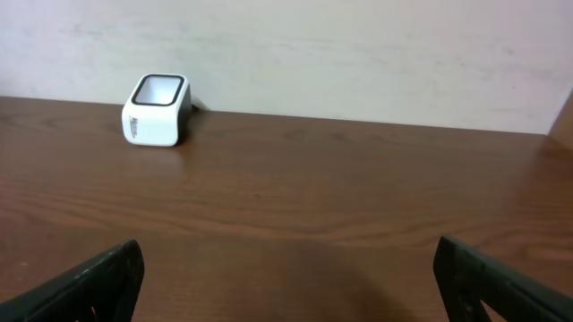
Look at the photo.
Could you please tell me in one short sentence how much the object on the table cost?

I can't tell its price from the photo.

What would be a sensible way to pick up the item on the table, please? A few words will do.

Grip its opposite sides gently.

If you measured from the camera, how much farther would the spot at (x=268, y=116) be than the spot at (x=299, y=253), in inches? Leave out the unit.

11.6

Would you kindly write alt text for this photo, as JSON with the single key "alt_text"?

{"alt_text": "A white boxy device with a dark panel on top sits near the back of a brown wooden table, with dark gripper fingers at the lower corners."}

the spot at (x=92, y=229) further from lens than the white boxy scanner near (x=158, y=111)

No

